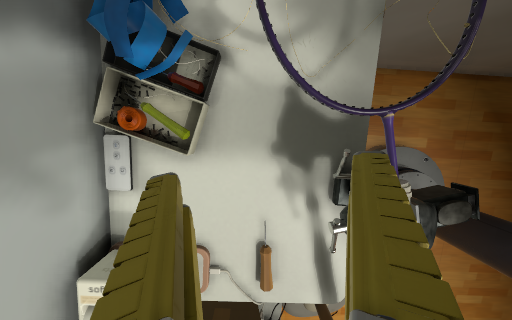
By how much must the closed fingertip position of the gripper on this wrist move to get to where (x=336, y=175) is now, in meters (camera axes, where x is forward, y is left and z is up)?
(0.120, -0.106, -0.001)

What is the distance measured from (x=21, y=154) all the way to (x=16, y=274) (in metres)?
0.120

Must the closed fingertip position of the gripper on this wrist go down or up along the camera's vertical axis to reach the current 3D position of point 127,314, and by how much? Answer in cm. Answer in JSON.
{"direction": "down", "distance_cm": 2.5}

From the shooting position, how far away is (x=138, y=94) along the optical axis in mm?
280

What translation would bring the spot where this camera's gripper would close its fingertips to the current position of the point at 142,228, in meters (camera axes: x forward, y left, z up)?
(-0.057, 0.059, -0.011)

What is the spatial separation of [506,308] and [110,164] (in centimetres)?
217.9

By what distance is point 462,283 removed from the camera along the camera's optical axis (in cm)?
114.3

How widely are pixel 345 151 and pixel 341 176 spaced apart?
49 mm

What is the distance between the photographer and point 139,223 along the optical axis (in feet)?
0.304

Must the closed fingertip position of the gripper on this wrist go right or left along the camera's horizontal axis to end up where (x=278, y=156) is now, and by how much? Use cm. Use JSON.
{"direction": "right", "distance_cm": 2.9}

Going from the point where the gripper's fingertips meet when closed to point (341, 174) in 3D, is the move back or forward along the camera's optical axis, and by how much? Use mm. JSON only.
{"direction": "forward", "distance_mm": 121}

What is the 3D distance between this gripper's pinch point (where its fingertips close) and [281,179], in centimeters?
16.4

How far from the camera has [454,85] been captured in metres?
0.979

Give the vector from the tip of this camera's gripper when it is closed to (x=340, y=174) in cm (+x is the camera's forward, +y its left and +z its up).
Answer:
(12.1, -11.2, 0.0)

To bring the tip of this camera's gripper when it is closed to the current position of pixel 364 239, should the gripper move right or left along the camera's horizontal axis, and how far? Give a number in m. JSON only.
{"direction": "right", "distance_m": 0.033}

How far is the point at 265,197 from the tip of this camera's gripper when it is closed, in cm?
16.8

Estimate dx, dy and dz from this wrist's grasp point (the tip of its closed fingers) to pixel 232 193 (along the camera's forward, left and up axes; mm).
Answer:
(161, 44, -34)

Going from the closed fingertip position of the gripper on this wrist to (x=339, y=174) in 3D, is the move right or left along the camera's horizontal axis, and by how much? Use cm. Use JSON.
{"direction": "right", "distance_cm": 10.9}

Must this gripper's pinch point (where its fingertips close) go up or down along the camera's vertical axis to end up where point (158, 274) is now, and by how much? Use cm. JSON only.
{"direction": "down", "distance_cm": 2.0}

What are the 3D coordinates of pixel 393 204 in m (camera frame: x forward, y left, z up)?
(0.080, -0.058, -0.019)
